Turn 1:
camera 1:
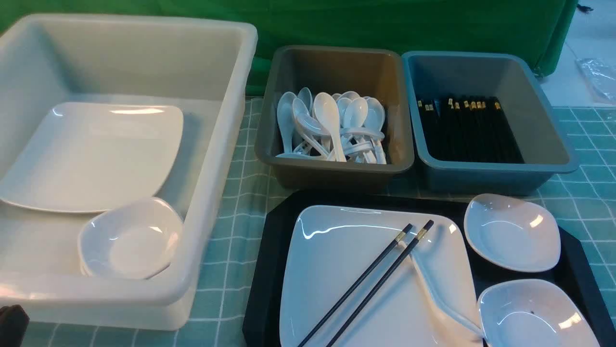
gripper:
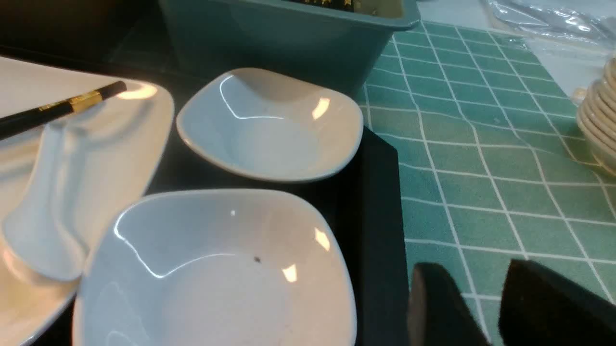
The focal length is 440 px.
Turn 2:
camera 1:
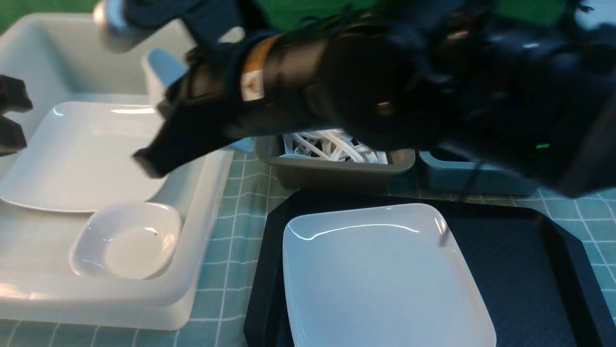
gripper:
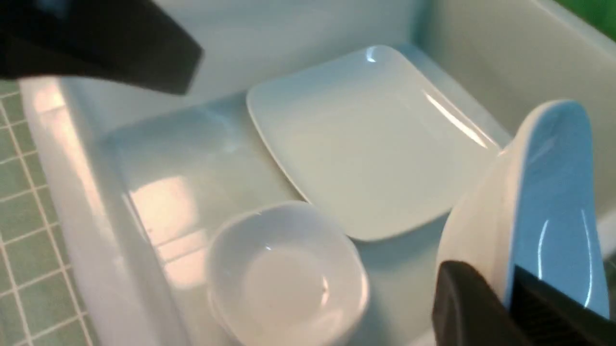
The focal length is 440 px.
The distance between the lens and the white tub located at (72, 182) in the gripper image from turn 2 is 282 millimetres.
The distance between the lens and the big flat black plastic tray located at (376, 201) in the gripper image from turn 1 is 269 millimetres.
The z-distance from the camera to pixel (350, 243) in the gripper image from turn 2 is 376 millimetres.
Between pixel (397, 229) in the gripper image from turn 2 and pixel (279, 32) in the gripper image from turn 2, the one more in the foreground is pixel (397, 229) in the gripper image from turn 2.
